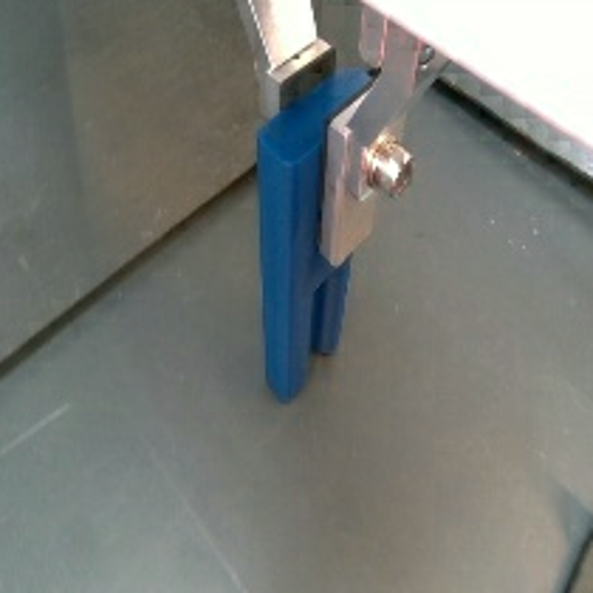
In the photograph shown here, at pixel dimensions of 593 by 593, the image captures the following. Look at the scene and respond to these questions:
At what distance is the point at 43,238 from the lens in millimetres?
195

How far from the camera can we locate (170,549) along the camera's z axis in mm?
166

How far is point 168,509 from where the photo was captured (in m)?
0.172

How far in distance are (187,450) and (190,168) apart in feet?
0.364

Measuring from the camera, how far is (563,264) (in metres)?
0.239

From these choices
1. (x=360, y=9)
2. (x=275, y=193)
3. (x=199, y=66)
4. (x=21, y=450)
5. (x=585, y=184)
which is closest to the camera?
(x=275, y=193)

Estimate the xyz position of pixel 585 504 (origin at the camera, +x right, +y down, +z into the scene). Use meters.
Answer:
(0.118, 0.064, 0.180)

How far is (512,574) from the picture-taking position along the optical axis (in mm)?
167

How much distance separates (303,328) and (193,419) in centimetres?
5.8

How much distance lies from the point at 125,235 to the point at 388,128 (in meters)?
0.148

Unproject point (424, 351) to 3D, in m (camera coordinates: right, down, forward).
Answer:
(0.061, 0.020, 0.211)

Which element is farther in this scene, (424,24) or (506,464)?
(506,464)

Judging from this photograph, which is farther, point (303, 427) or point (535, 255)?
point (535, 255)

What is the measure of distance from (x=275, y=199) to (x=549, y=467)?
14.7cm

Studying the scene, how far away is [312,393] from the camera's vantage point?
198mm

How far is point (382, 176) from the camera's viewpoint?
4.64 inches

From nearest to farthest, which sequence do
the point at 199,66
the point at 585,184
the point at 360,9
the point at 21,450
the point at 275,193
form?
1. the point at 275,193
2. the point at 21,450
3. the point at 199,66
4. the point at 585,184
5. the point at 360,9

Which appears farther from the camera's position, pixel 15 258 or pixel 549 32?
pixel 15 258

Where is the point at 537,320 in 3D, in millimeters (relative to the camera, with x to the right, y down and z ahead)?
(121, 9, 222)

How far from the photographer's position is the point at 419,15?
0.075 metres

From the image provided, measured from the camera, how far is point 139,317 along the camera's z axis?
0.213m

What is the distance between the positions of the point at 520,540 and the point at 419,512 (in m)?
0.040

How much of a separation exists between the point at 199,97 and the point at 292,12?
0.117 meters
